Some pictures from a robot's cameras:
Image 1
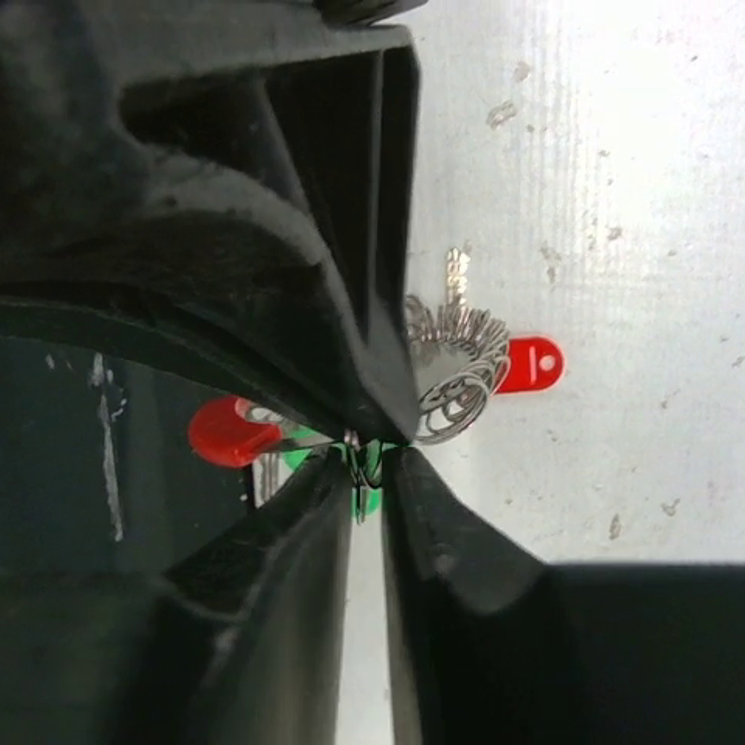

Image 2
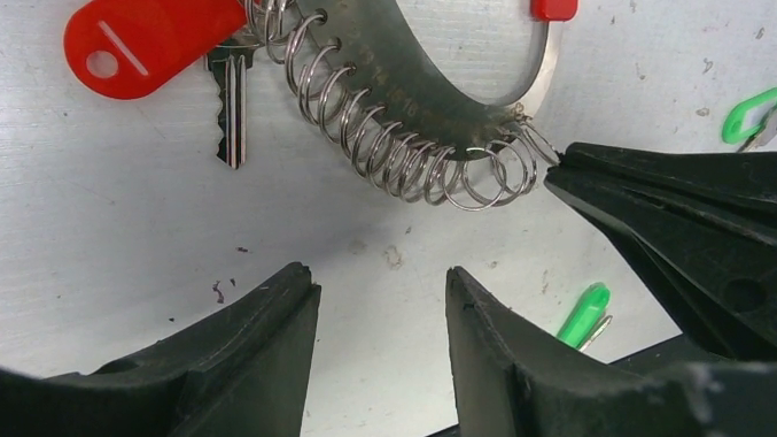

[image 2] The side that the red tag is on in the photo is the left.
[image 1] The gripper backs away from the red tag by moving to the left.
